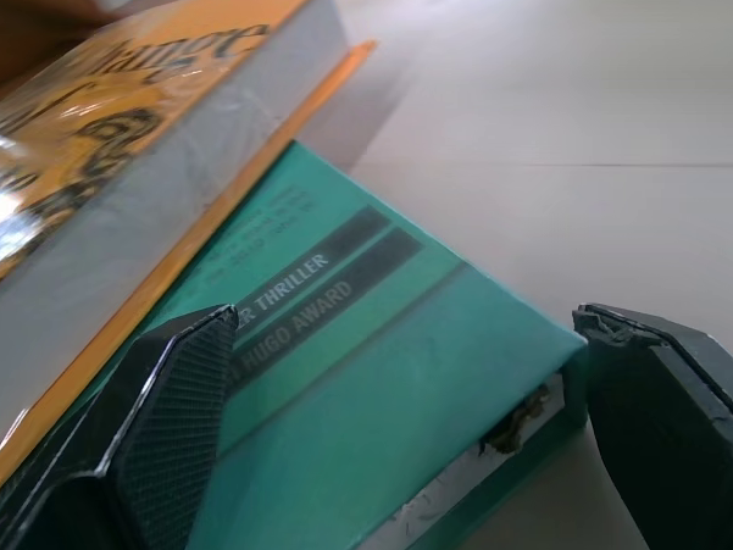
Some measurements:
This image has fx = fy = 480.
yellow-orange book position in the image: (110, 162)
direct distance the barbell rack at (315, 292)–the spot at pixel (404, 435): No barbell rack in view
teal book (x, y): (378, 381)
